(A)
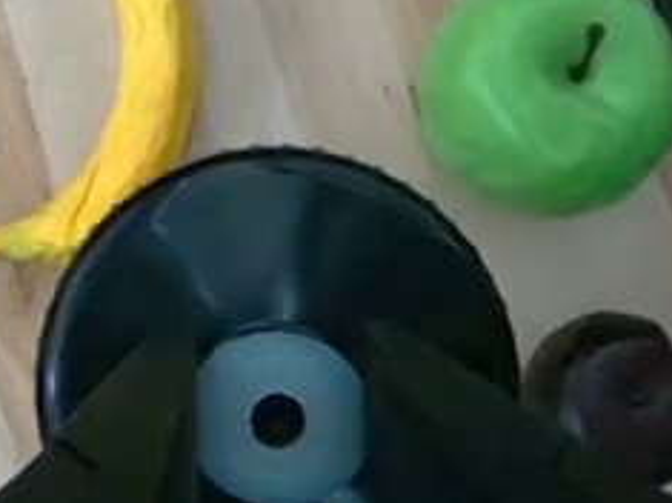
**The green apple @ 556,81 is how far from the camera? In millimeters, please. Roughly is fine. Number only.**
278

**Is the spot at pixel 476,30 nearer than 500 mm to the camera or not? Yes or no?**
yes

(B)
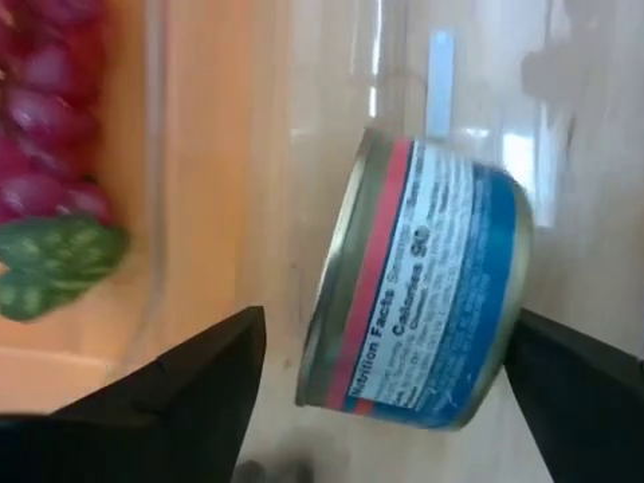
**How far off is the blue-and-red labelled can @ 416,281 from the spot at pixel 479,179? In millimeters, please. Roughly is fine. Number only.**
29

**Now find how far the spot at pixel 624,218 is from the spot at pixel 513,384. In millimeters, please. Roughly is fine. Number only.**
103

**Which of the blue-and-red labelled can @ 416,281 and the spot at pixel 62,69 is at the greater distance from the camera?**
spot at pixel 62,69

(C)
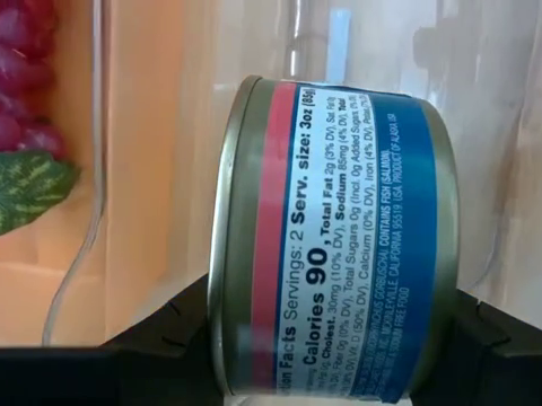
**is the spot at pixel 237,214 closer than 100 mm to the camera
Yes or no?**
yes

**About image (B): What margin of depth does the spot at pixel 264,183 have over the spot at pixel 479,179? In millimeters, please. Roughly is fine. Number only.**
88

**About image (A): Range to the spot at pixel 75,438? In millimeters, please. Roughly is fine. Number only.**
74

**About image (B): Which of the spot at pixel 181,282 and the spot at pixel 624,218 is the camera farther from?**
spot at pixel 181,282

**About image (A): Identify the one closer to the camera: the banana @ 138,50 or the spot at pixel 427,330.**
spot at pixel 427,330

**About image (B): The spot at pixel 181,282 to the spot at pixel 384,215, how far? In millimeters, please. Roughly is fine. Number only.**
132

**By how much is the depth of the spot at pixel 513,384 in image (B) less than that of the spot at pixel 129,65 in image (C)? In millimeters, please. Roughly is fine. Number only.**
91

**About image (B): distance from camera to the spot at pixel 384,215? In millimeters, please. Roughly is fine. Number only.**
91

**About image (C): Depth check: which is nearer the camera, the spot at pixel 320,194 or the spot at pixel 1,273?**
spot at pixel 320,194

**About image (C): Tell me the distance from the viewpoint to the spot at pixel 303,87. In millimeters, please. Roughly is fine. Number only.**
81

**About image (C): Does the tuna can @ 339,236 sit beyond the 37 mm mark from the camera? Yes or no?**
yes

